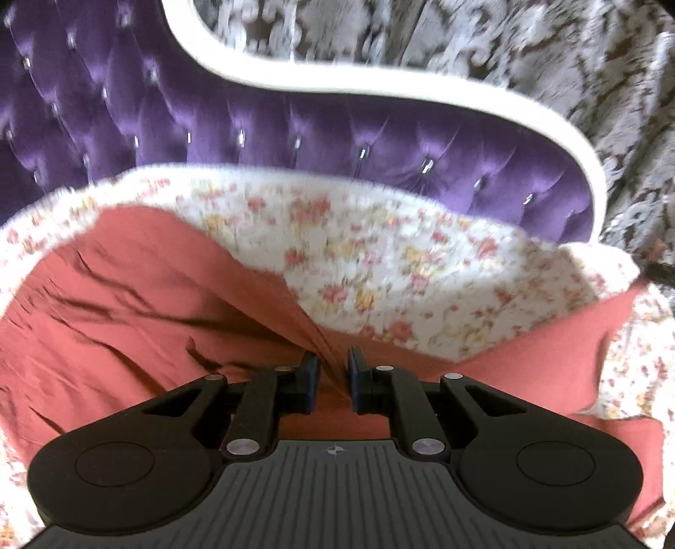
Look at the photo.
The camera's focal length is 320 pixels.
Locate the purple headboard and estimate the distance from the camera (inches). (253,139), 18 inches
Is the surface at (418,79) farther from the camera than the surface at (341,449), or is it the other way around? The surface at (418,79)
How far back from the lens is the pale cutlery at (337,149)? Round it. I can't see the pale cutlery here.
